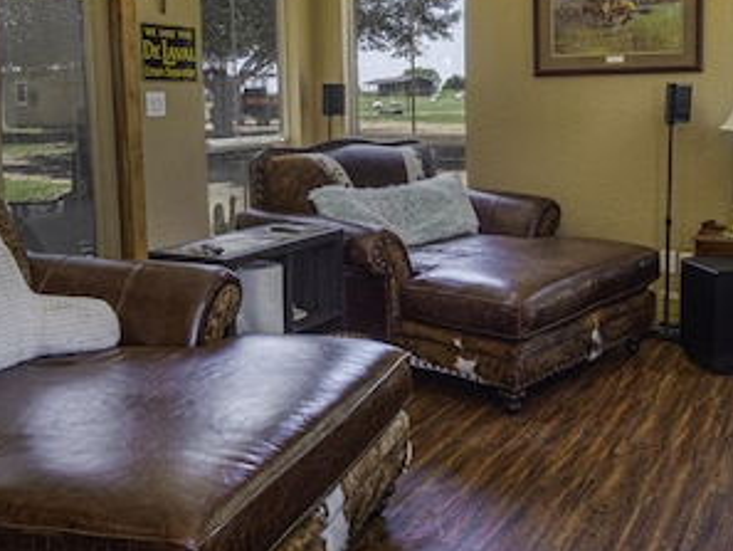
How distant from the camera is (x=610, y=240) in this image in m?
4.21

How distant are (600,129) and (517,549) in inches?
108

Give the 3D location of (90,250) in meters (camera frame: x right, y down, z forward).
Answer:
(-1.30, -0.13, 4.24)

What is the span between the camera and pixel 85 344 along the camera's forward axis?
2.61 meters

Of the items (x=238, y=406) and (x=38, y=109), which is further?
(x=38, y=109)

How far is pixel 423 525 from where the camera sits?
254 centimetres

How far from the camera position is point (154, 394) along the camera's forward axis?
2188 mm

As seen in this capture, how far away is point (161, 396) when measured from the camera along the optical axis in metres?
2.17

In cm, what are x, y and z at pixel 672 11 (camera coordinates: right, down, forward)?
(157, -136, 415)

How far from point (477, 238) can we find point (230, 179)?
1.58 metres

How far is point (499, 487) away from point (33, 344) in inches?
57.0

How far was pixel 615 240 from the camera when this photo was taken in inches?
172

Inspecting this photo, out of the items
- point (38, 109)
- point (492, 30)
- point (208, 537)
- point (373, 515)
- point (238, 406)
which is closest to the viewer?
point (208, 537)

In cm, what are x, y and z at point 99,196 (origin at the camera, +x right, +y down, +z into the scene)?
(-125, -39, 422)

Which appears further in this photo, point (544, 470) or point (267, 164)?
point (267, 164)

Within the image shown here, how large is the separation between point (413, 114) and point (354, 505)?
334 cm

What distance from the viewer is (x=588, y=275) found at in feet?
11.7

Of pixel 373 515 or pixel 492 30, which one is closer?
pixel 373 515

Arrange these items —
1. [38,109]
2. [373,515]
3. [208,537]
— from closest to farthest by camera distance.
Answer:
1. [208,537]
2. [373,515]
3. [38,109]

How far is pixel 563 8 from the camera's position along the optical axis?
4456mm

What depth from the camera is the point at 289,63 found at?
5238 millimetres

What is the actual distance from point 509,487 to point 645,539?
0.48 meters

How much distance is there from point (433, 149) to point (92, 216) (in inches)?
72.1
